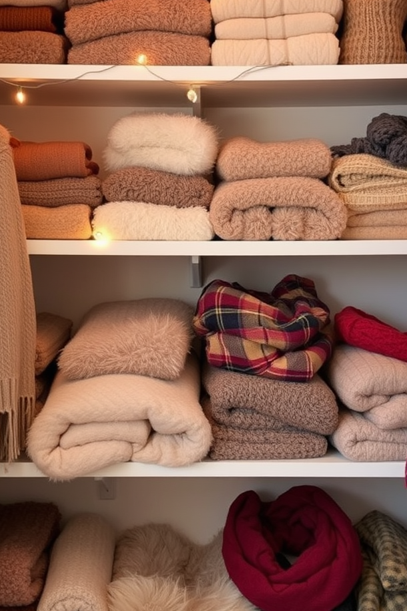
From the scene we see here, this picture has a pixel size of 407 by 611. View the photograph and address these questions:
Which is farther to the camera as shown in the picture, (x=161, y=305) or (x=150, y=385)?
(x=161, y=305)

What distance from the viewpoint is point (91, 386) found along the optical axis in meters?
1.44

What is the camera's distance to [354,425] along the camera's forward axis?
1.48 metres

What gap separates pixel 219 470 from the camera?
1467 millimetres

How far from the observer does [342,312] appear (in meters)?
1.66

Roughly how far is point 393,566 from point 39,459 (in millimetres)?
767

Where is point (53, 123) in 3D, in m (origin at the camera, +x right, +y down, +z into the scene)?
(-0.37, -0.45, 1.78)

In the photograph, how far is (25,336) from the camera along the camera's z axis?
143cm

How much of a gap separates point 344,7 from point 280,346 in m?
0.72

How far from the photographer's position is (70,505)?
1.87 metres

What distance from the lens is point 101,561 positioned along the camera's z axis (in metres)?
1.61

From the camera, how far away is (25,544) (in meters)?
1.58

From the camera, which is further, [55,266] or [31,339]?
[55,266]

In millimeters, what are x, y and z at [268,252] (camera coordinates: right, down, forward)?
(130, -106, 1461)

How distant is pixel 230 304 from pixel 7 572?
0.70 m

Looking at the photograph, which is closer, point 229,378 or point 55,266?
point 229,378

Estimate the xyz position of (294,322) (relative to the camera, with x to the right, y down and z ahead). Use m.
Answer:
(0.18, 0.03, 1.48)

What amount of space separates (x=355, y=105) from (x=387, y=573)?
1070mm

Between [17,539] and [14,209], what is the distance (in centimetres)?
73

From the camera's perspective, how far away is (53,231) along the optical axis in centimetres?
150

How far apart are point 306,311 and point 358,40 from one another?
1.85 feet
